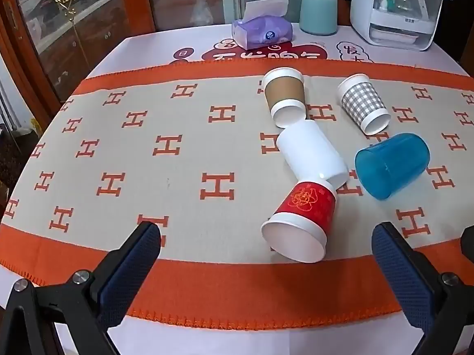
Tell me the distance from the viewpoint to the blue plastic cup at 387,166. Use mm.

275

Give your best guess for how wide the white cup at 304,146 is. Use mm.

59

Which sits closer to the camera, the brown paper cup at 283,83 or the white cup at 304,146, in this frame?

white cup

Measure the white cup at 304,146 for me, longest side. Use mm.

95

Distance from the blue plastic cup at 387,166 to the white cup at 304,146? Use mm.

107

